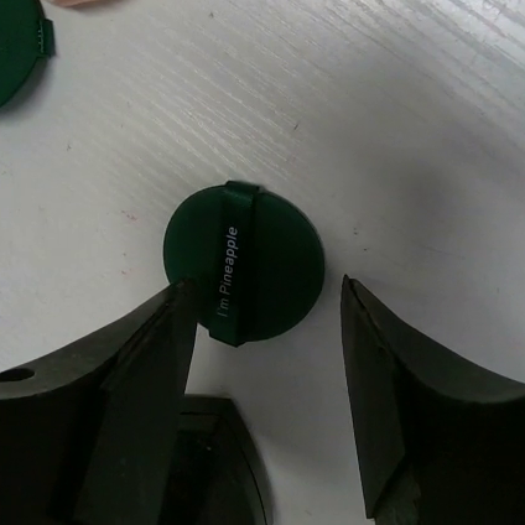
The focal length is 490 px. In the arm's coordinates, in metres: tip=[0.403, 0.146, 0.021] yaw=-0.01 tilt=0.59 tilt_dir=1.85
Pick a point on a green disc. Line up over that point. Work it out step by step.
Green disc: at (237, 239)
Where the gripper would land: (270, 285)
Error right in the picture ≈ -0.010 m
Error up in the picture ≈ 0.016 m
Picture right, in the arm's axes = (cos(yaw), sin(yaw)) = (cos(-0.01), sin(-0.01)) = (1.000, -0.010)
Picture up, in the arm's axes = (-sin(yaw), cos(yaw)) = (0.010, 1.000)
Move = error right × picture right + error up × picture up = -0.010 × (1.000, -0.010) + 0.016 × (0.010, 1.000) = (-0.010, 0.016) m
New position = tip + move = (0.403, 0.146) + (-0.010, 0.016) = (0.393, 0.162) m
Length of the move = √((-0.010)² + 0.016²) = 0.019 m
Lined up before moving (within 0.02 m)? 0.019 < 0.02, so yes
